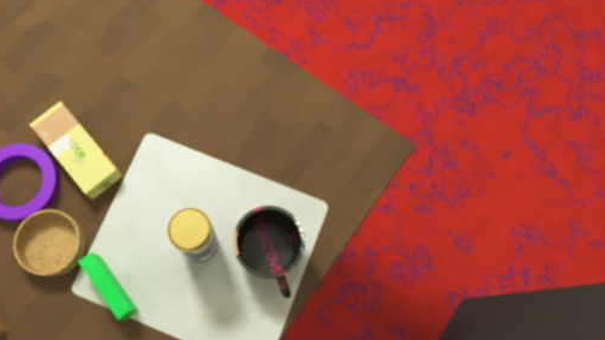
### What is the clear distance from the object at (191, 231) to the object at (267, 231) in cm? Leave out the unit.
2.3

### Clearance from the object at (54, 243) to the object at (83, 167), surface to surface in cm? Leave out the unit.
3.7

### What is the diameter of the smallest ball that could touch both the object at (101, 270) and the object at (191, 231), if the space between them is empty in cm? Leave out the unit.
9.3

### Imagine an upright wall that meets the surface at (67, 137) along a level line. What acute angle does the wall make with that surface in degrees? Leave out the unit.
90

